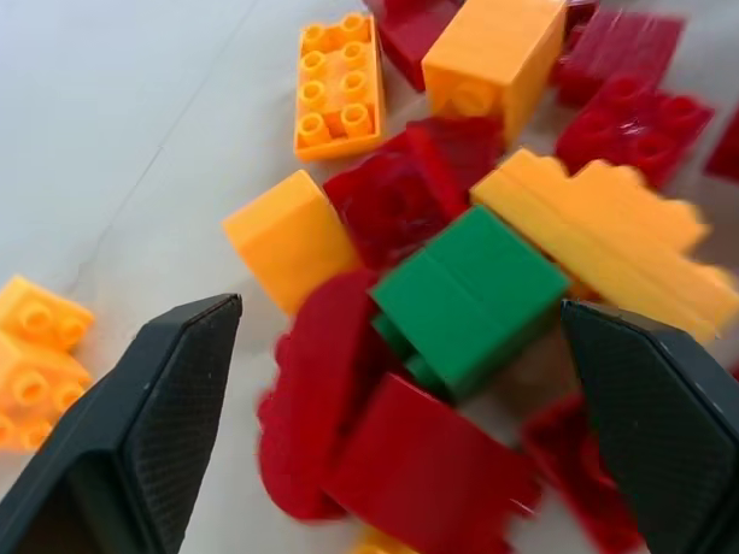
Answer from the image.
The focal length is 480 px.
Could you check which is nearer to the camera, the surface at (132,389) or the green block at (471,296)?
The surface at (132,389)
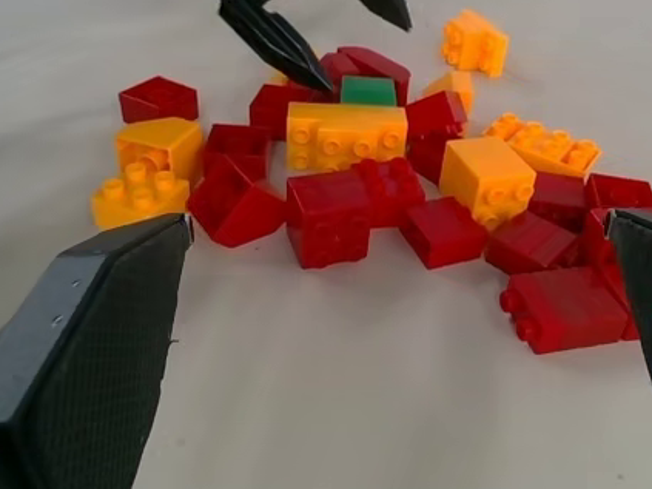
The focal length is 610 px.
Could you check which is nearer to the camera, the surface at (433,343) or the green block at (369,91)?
The surface at (433,343)
